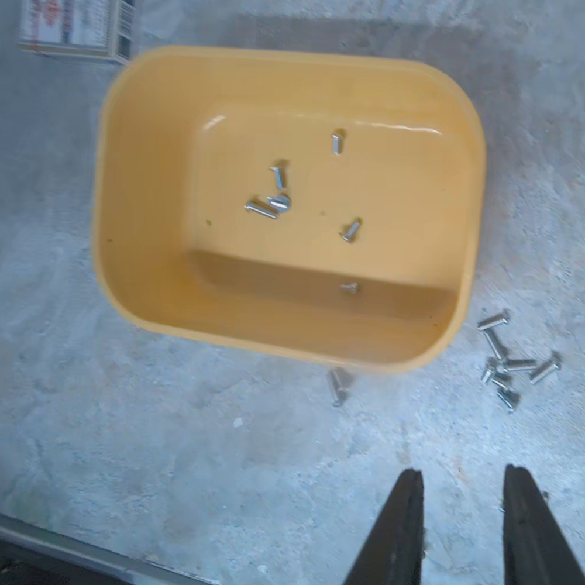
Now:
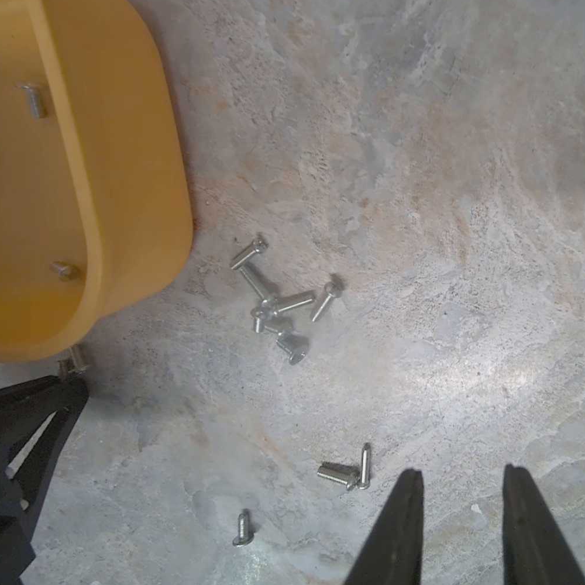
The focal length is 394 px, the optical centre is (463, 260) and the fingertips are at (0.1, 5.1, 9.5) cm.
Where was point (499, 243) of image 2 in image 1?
out of view
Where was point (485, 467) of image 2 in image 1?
out of view
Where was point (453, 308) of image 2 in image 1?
out of view
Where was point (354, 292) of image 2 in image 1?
[568, 368]
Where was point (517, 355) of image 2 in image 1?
out of view
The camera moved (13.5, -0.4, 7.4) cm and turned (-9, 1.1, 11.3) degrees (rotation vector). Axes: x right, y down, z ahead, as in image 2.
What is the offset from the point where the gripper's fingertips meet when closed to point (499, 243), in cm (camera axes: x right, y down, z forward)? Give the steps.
Match in image 1: out of view, so can't triangulate
Estimated depth ≈ 19.8 cm
Right of the camera = (x - centre x) · depth / focal length = (499 - 463) · 19.8 / 394 = 1.8 cm
Down from the camera = (y - centre y) · depth / focal length = (243 - 260) · 19.8 / 394 = -0.9 cm
From the fingertips = (right, down, depth) - fingertips = (1.8, -0.9, 19.8) - (0.1, 5.1, 9.5) = (1.7, -6.0, 10.3) cm
Would closing now pinch that exact spot? no
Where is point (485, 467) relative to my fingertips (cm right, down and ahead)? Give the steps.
Match in image 1: out of view, so can't triangulate
Estimated depth ≈ 22.4 cm
Right of the camera ≈ 1.3 cm
Down from the camera ≈ 10.9 cm
From the fingertips = (right, down, depth) - fingertips = (1.3, 10.9, 22.4) - (0.1, 5.1, 9.5) = (1.2, 5.8, 12.9) cm
Would closing now pinch that exact spot? no
